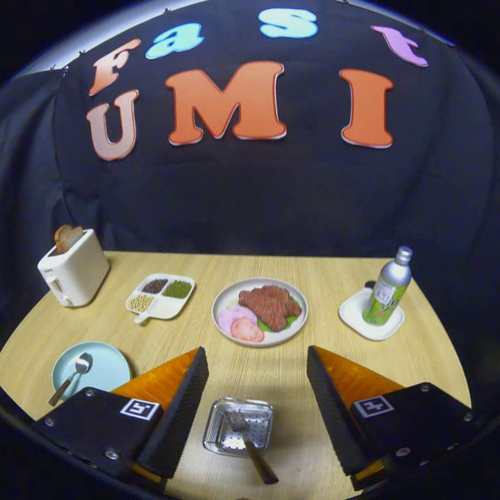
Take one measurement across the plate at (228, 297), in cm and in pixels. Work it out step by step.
Real span ≈ 21.3 cm
Edges: (212, 312), (308, 312)
Span in the image = 308 − 212 = 96 px
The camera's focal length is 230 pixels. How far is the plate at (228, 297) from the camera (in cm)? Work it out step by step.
Depth = focal length × real span ÷ span in the image = 230 × 21.3 ÷ 96 = 51.0 cm
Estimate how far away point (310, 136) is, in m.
0.519
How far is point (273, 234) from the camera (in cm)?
73.9
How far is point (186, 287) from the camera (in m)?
0.584
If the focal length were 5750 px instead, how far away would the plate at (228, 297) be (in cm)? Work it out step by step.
Depth = focal length × real span ÷ span in the image = 5750 × 21.3 ÷ 96 = 1275.8 cm
